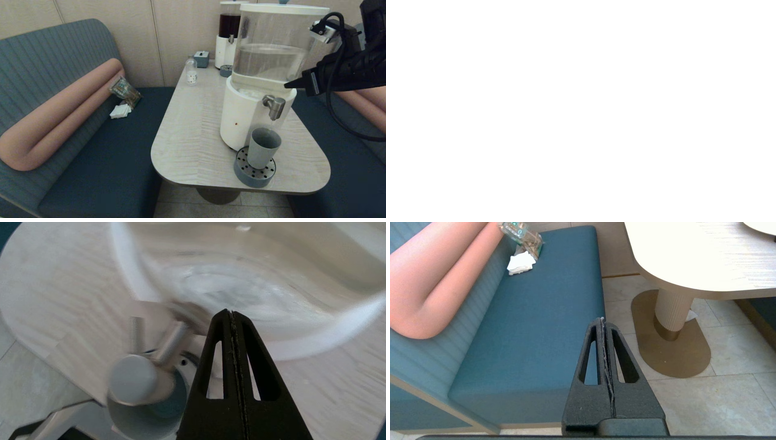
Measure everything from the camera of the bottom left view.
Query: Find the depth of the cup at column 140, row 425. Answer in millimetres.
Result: about 235 millimetres
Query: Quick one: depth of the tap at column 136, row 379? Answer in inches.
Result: about 4.9 inches
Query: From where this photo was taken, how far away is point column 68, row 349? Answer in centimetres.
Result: about 40.4 centimetres
